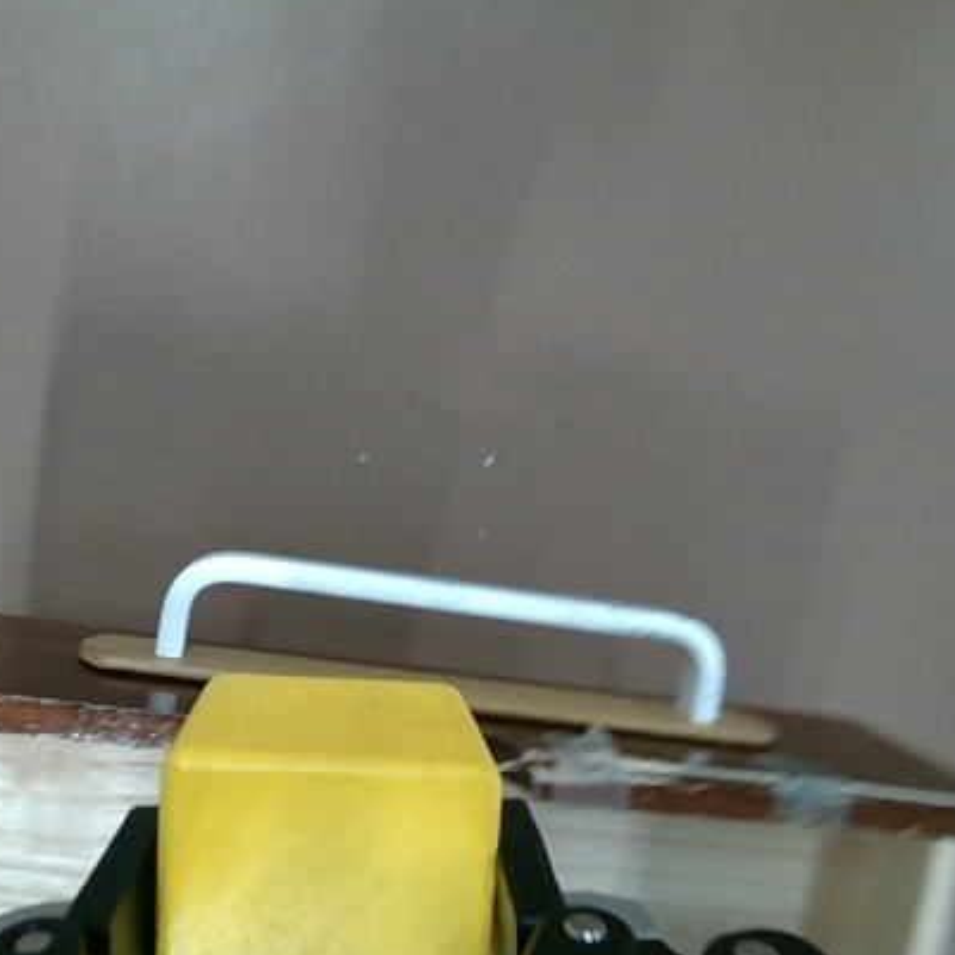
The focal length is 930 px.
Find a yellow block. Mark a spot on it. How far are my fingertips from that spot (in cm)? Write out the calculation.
Where the fingertips would meet: at (328, 844), depth ≈ 16.4 cm
Yellow block: at (325, 839), depth ≈ 13.3 cm
Ahead = object depth − fingertip depth = 13.3 − 16.4 = -3.1 cm
Right of the fingertips ≈ 0.1 cm
Down from the fingertips ≈ -1.2 cm
Straight-line distance = √(ahead² + right² + down²) = √((-3.1)² + 0.1² + (-1.2)²) = 3.3 cm
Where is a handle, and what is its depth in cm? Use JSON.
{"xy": [444, 589], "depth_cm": 25.8}
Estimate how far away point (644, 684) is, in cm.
42.8
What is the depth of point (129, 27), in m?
0.353
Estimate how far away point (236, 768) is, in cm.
13.3
